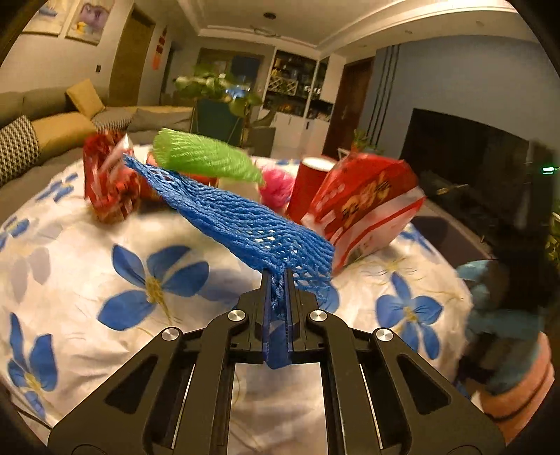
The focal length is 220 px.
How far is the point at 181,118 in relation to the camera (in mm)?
1708

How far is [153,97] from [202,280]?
4.221 m

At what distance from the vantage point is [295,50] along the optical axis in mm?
3553

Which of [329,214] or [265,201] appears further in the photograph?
[265,201]

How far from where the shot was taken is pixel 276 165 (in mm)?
510

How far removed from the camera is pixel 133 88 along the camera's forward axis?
2.118 meters

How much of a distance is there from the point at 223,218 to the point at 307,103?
5.048 meters

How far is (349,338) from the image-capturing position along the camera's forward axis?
2.46 inches

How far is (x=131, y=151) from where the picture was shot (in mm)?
177

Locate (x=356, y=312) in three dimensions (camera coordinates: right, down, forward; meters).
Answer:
(0.064, 0.071, 0.155)

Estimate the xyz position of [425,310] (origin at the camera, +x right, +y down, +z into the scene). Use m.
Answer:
(0.146, 0.085, 0.160)

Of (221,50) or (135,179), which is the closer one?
(135,179)

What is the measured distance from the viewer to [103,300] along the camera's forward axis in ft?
0.350

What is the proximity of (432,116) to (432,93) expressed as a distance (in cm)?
39.2

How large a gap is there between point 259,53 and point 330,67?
5.169ft

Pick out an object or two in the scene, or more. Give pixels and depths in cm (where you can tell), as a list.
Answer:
- green foam net (207, 159)
- red cup (308, 189): 24.8 cm
- flowered cloth (158, 280): 14.1 cm
- red snack bag (364, 203): 20.7 cm
- blue foam net (242, 217)

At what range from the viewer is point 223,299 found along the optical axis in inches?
5.58

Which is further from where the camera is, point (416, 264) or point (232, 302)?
point (416, 264)
